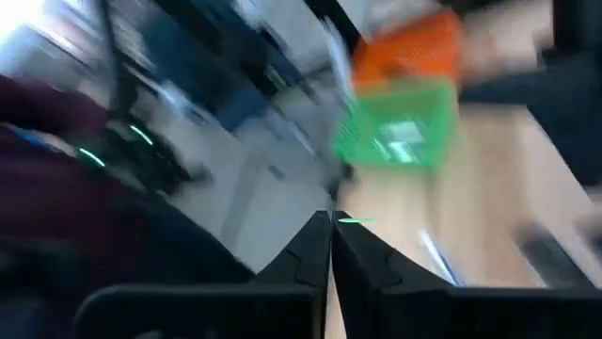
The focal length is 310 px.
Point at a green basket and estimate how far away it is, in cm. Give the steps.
Pixel: (396, 127)
Edge pixels: (347, 118), (453, 123)
Size in the image = √((453 − 347)² + (123 − 118)²) = 106 px
Real size ≈ 15.0 cm
Distance from the camera = focal length × real size / size in the image = 310 × 15.0 / 106 = 43.9 cm
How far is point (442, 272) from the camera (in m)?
0.33
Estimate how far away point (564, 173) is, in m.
0.30
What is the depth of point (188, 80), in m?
1.69
